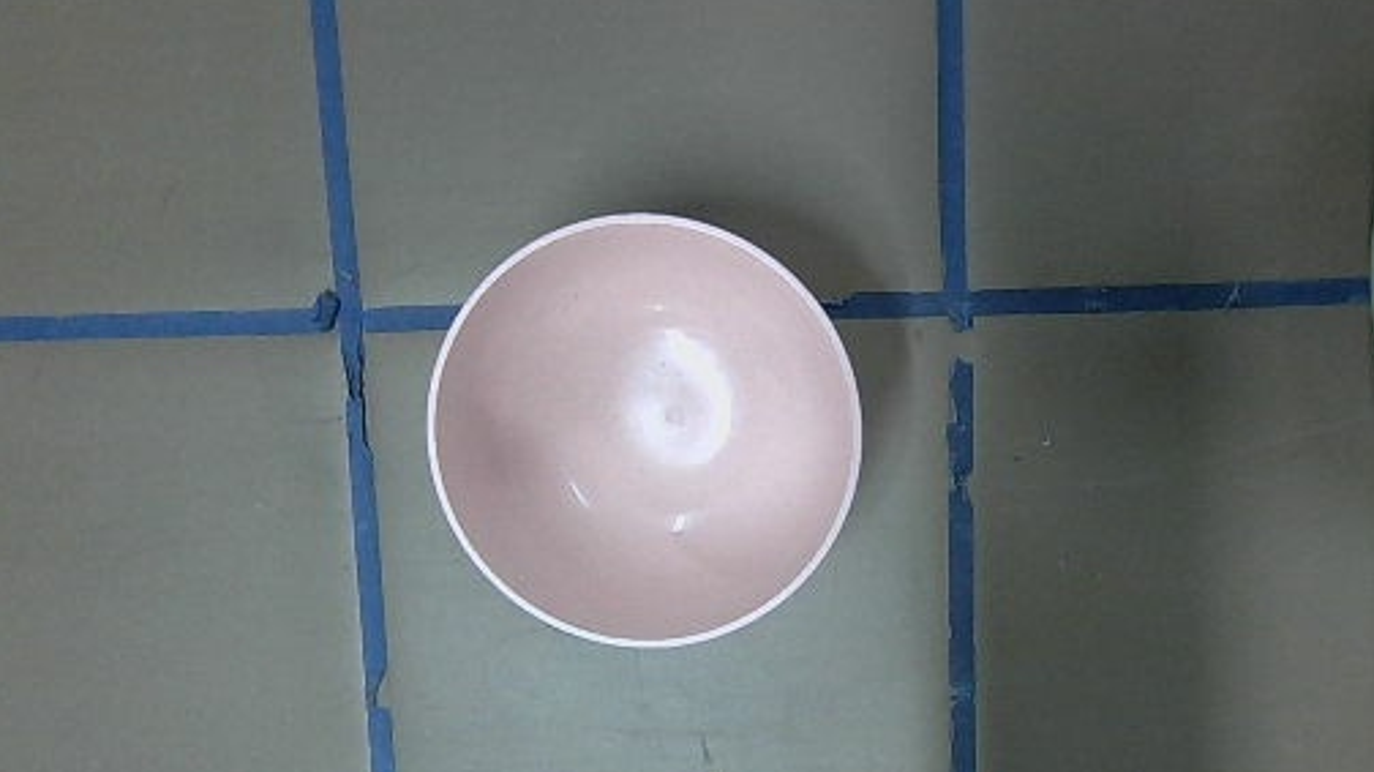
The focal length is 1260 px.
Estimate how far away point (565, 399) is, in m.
0.482
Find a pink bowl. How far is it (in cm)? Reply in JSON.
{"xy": [647, 416], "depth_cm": 48.8}
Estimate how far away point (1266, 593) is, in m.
0.496
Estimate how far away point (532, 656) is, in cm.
51.5
